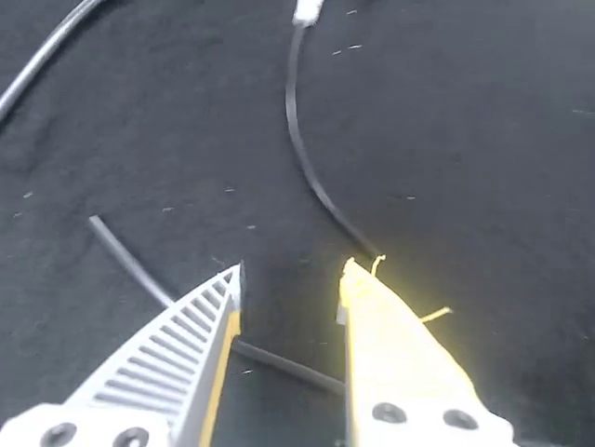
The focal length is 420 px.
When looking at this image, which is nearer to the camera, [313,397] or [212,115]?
[313,397]

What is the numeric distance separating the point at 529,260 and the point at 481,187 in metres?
0.04

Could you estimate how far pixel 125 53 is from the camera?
193 mm

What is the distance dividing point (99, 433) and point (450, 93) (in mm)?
235

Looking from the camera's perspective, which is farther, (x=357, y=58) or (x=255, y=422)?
(x=357, y=58)

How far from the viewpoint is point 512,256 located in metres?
0.22

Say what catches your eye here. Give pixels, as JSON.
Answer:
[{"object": "thin black cable", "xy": [279, 362]}]

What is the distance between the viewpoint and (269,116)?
0.21 metres

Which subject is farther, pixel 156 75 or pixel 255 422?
pixel 156 75

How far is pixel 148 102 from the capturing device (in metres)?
0.19

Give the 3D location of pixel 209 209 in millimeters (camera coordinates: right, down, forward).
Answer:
(-34, -3, 185)

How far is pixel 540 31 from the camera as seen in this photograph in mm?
274

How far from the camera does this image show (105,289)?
16.5 cm

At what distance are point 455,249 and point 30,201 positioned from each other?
0.624 ft

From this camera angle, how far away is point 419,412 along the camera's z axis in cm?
7.6

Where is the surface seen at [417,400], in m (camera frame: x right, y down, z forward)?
(0.024, 0.034, 0.079)

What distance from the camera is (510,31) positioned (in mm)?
267

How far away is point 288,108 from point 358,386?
0.15 m
